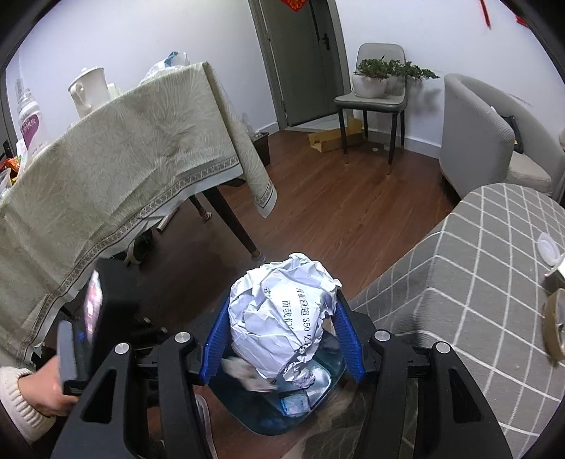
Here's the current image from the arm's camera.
Comparing pixel (388, 207) and pixel (329, 377), the smaller distance from the camera belongs to pixel (329, 377).
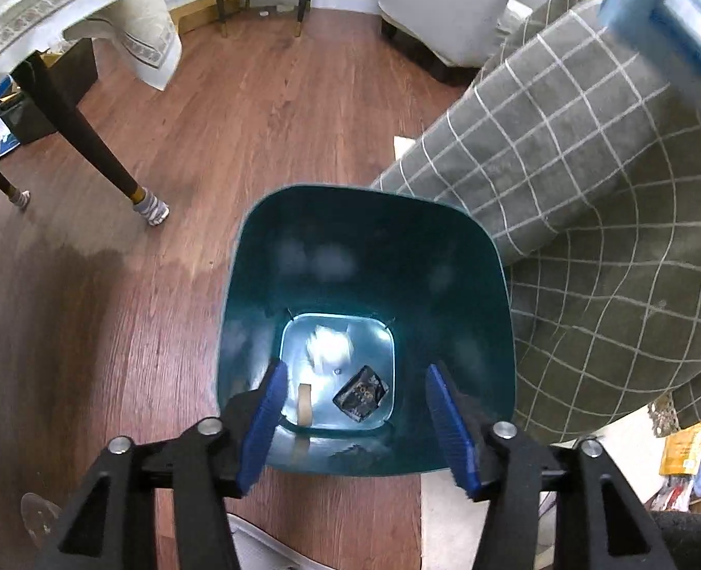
Comparing pixel (201, 289) and pixel (254, 177), the smaller distance from the camera belongs to pixel (201, 289).
